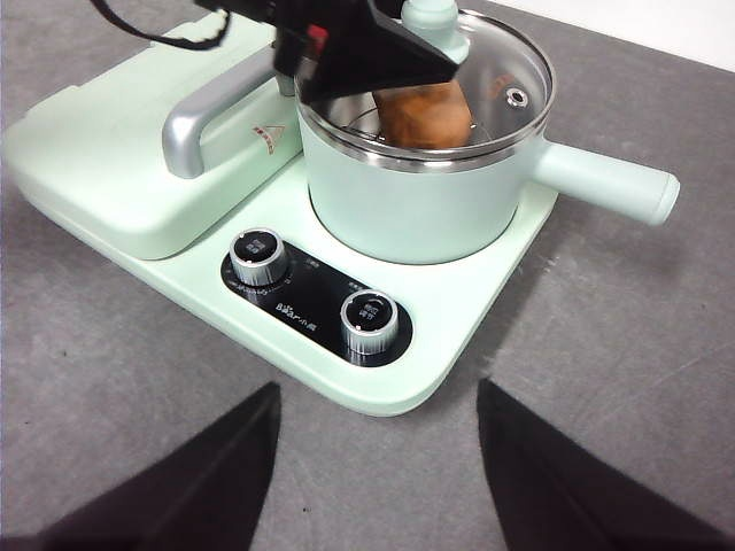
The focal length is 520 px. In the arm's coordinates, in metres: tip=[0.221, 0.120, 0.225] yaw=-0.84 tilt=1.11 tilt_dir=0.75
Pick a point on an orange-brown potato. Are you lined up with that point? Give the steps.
Orange-brown potato: at (423, 115)
Going straight down, the gripper lands: below the picture
Offset right in the picture ≈ 0.024 m
Offset up in the picture ≈ 0.222 m
Picture right, in the arm's axes = (cos(yaw), sin(yaw)) = (cos(-0.84), sin(-0.84)) = (0.667, -0.745)
Picture up, in the arm's axes = (-sin(yaw), cos(yaw)) = (0.745, 0.667)
Move = offset right * picture right + offset up * picture up = 0.024 * (0.667, -0.745) + 0.222 * (0.745, 0.667) = (0.181, 0.130) m
New position = tip + move = (0.221, 0.120) + (0.181, 0.130) = (0.402, 0.250) m
Distance to move = sqrt(0.181^2 + 0.130^2) = 0.223 m
Lined up (within 0.02 m)? 0.223 >= 0.02, so no
